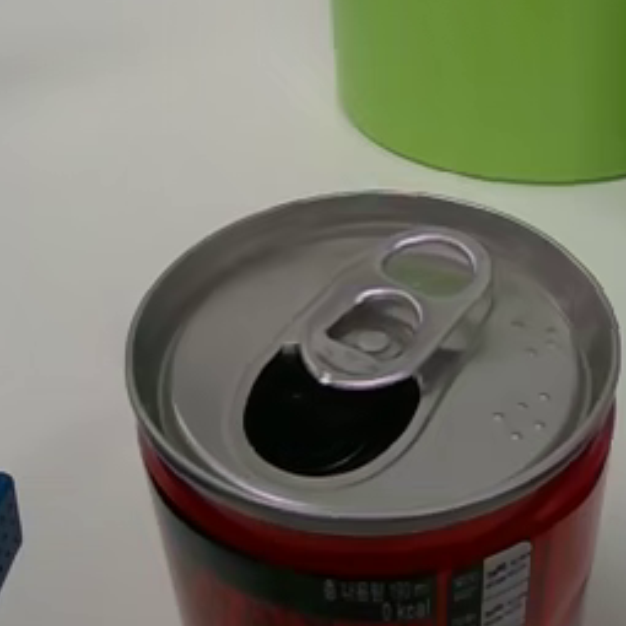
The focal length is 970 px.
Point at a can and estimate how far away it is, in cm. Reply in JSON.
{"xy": [379, 531], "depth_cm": 8.3}
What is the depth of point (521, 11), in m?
0.29
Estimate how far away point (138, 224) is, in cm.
30.8
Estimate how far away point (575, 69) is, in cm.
29.7
